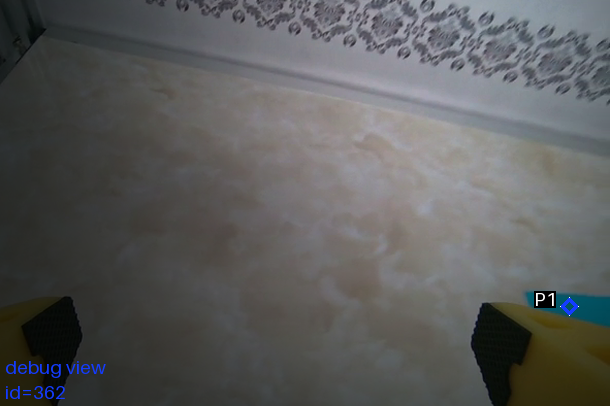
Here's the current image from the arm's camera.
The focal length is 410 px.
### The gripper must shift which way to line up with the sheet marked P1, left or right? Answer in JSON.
{"value": "right"}

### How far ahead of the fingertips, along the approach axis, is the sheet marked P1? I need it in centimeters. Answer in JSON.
{"value_cm": 18.1}

